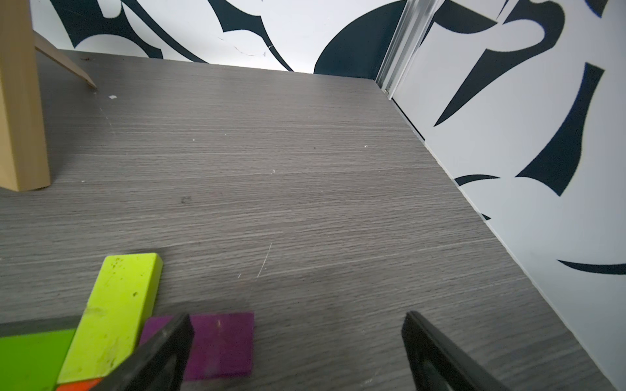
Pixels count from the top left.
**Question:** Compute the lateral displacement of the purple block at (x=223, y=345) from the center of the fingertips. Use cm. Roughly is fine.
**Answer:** 4 to the left

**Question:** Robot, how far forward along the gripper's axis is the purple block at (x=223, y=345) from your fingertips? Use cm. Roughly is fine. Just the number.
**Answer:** 1

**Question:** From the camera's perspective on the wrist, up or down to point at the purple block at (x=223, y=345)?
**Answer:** down

